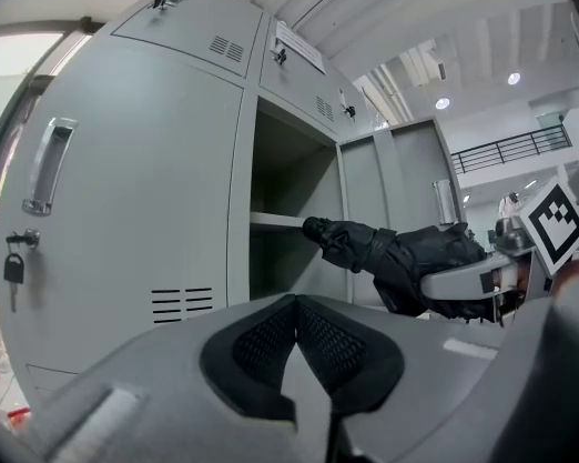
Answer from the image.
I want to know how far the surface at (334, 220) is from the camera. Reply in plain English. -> The camera is 43.3 cm from the surface at (334, 220).
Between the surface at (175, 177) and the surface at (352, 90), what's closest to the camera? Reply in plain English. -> It looks like the surface at (175, 177) is nearer.
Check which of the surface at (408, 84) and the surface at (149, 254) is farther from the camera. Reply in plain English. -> It's the surface at (408, 84).
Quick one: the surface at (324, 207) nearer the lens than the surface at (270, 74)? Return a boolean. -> False
